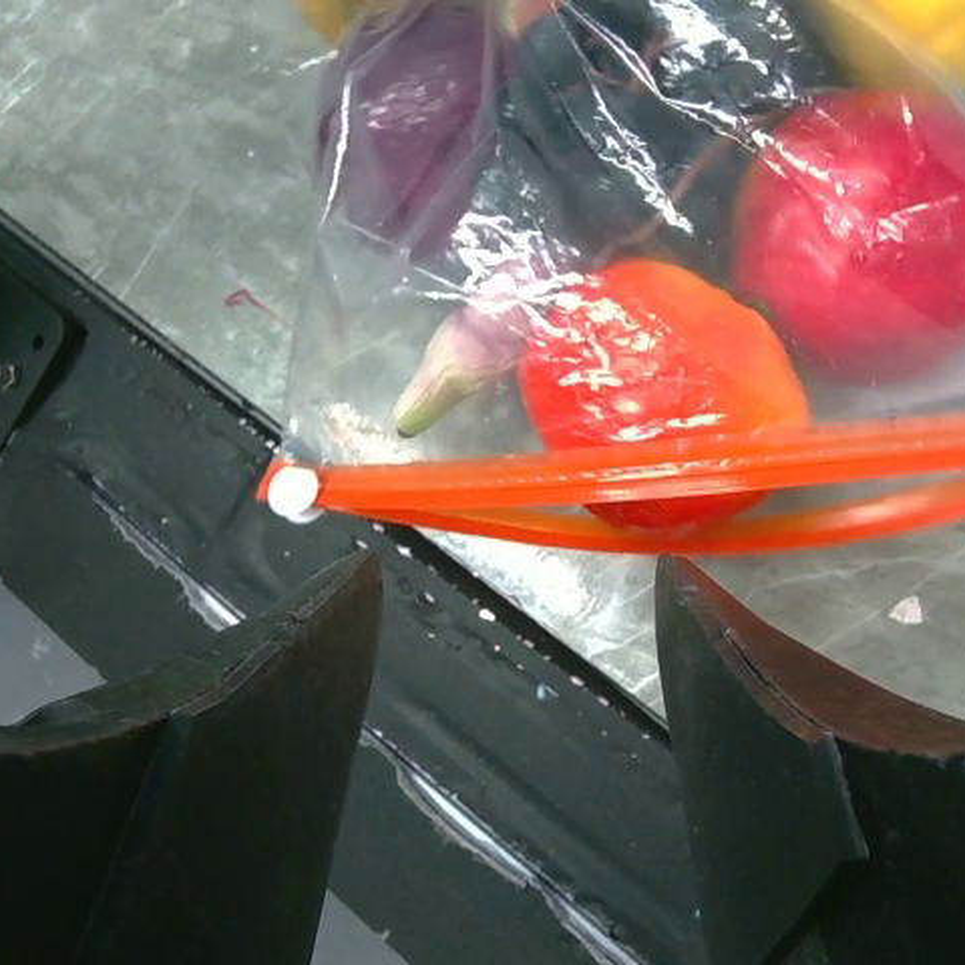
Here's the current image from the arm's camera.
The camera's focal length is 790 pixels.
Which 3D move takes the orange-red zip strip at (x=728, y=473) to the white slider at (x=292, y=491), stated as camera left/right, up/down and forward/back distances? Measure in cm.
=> 11 left, 0 down, 6 forward
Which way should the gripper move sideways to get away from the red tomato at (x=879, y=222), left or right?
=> left
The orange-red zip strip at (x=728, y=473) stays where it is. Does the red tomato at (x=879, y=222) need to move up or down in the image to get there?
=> down
